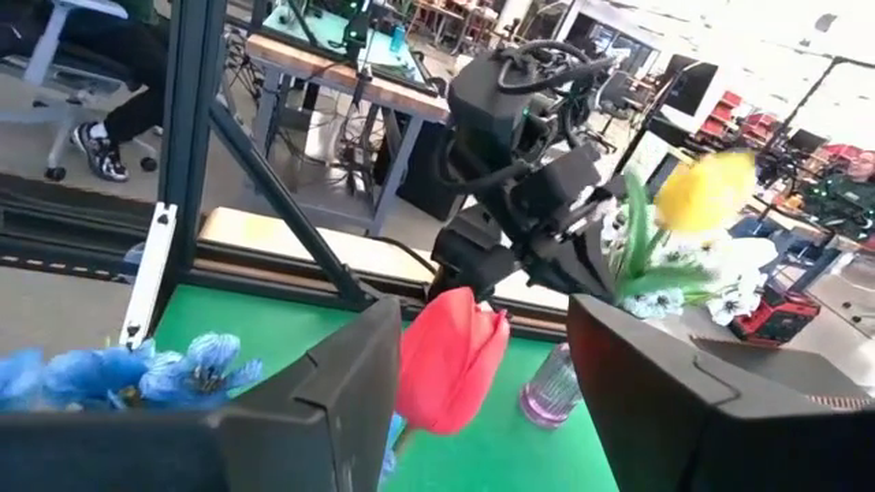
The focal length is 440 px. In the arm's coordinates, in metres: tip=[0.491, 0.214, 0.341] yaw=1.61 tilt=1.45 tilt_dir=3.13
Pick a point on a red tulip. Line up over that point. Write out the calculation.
Red tulip: pixel (451, 362)
Going straight down, the gripper lands: below the image
Offset right in the image ≈ 0.007 m
Offset up in the image ≈ 0.023 m
Image right, in the arm's axes = (cos(yaw), sin(yaw)) = (cos(1.61), sin(1.61)) = (-0.039, 0.999)
Image up, in the arm's axes = (-sin(yaw), cos(yaw)) = (-0.999, -0.039)
Move = offset right × image right + offset up × image up = 0.007 × (-0.039, 0.999) + 0.023 × (-0.999, -0.039) = (-0.023, 0.006) m
Target = tip + move = (0.491, 0.214) + (-0.023, 0.006) = (0.468, 0.220) m
Length of the move = √((-0.023)² + 0.006²) = 0.024 m
Already lined up (within 0.02 m)? 0.024 ≥ 0.02, so no
